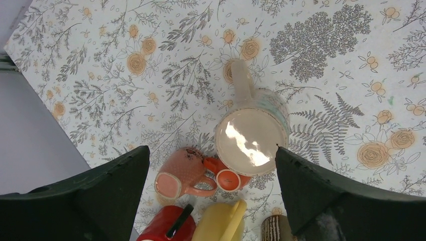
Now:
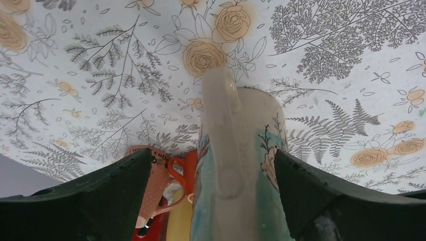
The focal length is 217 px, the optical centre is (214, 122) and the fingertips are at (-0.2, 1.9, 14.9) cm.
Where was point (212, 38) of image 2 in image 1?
[239, 58]
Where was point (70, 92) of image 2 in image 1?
[153, 100]
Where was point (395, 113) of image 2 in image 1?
[370, 103]
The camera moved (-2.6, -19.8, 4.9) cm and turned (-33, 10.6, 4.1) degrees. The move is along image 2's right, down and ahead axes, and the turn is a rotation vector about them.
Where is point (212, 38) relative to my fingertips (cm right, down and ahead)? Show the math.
Same point in image 1: (239, 58)
Lens distortion: small
Corrected for the turn = (239, 58) rotated by (33, -10.6, -4.1) degrees = (187, -132)
Parallax in y = -132 - 38 = -170 px
Pixels from centre = -132 - 122 = -254 px
Depth = (focal length * move down - pixels from centre * move ahead) / parallax = (217 * (-19.8) - (-254) * 4.9) / (-170) = (-4296.6 - (-1244.6)) / (-170) = -3052 / (-170) = 18.0 cm
Right of the camera = (x - centre x) * depth / focal length = (212 - 214) * 18.0 / 217 = -0.2 cm
Down from the camera = (y - centre y) * depth / focal length = (38 - 122) * 18.0 / 217 = -7.0 cm
Offset = (right, down, depth) - fingertips = (-0.2, -7.0, 18.0) - (-0.2, 1.9, 14.9) = (0.0, -8.9, 3.1) cm
If I closed now, would that point be between the fingertips? no
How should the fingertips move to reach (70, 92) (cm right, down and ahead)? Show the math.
Same point in image 1: (153, 100)
Lens distortion: small
Corrected for the turn = (153, 100) rotated by (33, -10.6, -4.1) degrees = (73, -54)
Parallax in y = -54 - 92 = -146 px
Pixels from centre = -54 - 122 = -176 px
Depth = (focal length * move down - pixels from centre * move ahead) / parallax = (217 * (-19.8) - (-176) * 4.9) / (-146) = (-4296.6 - (-862.4)) / (-146) = -3434.2 / (-146) = 23.5 cm
Right of the camera ~ -15.8 cm
Down from the camera ~ -3.4 cm
Offset = (right, down, depth) - fingertips = (-15.8, -3.4, 23.5) - (-0.2, 1.9, 14.9) = (-15.6, -5.3, 8.6) cm
If I closed now, would that point be between the fingertips? no
